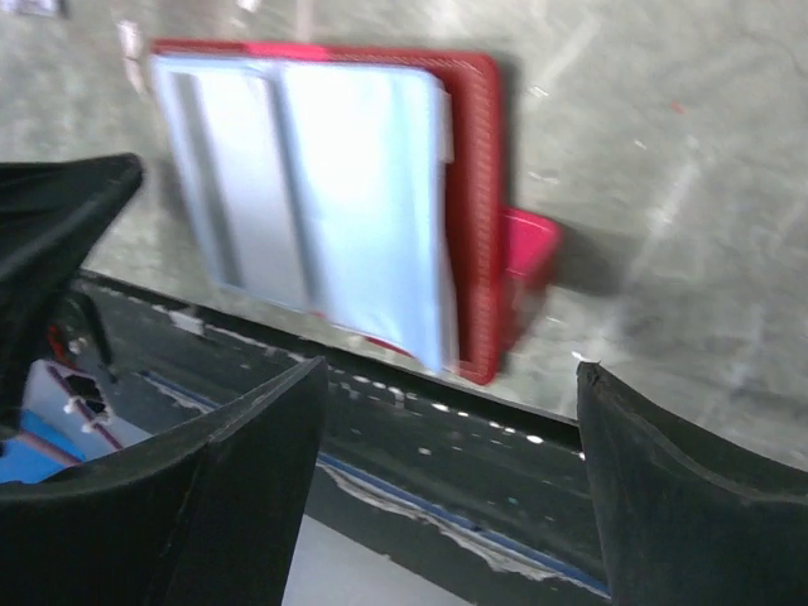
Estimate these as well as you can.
If the end effector travels 11 centimetres straight along where it's pointed, does it stop short of the red card holder @ (x=465, y=70)?
no
